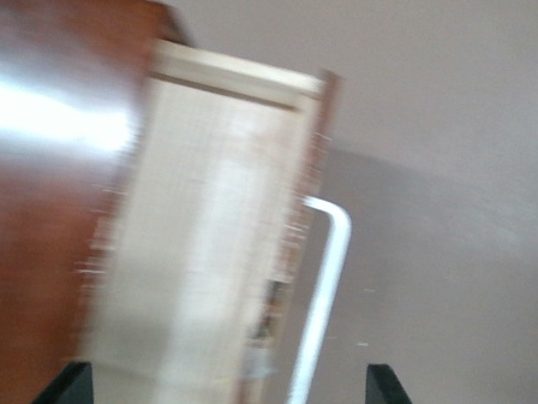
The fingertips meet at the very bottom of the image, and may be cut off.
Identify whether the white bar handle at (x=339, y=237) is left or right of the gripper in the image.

Right

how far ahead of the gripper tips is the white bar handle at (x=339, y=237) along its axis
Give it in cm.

31.3cm

